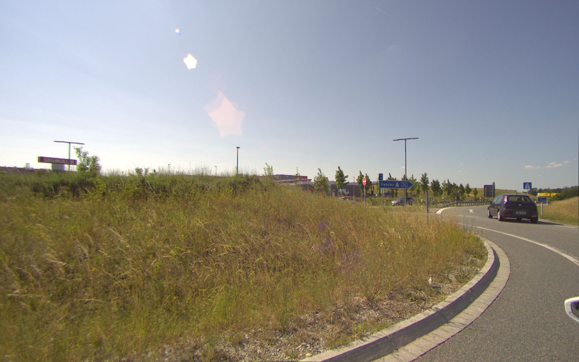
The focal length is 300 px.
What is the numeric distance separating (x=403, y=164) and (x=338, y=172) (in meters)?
26.8

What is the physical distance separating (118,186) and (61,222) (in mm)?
2297

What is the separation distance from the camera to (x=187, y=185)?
8696 millimetres

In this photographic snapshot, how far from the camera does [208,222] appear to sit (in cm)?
658

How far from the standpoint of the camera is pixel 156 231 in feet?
18.6

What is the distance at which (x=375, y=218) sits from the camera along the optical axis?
905cm

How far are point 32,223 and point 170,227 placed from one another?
2.11 metres

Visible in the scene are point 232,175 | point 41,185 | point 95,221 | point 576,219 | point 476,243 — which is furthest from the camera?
point 576,219

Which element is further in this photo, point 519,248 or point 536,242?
point 536,242

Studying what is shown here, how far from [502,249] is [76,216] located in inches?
380

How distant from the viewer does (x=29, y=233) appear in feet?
14.3

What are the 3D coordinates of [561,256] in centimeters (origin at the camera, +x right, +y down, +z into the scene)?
(598, 156, 658)

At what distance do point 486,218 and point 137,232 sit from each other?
16.7 metres

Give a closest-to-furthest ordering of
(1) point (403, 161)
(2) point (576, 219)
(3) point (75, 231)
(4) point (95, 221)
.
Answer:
1. (3) point (75, 231)
2. (4) point (95, 221)
3. (2) point (576, 219)
4. (1) point (403, 161)

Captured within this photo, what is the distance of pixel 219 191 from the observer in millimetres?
8828

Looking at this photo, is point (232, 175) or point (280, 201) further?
point (232, 175)

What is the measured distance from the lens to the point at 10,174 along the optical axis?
28.5ft

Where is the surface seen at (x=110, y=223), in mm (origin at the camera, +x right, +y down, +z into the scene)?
(-3532, 760, 5801)

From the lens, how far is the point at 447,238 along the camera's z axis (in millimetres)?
6839

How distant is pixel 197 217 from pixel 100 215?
177cm

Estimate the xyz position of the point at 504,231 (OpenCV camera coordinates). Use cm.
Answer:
(747, 164, 1043)

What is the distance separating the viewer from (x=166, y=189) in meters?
8.12

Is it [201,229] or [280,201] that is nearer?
[201,229]
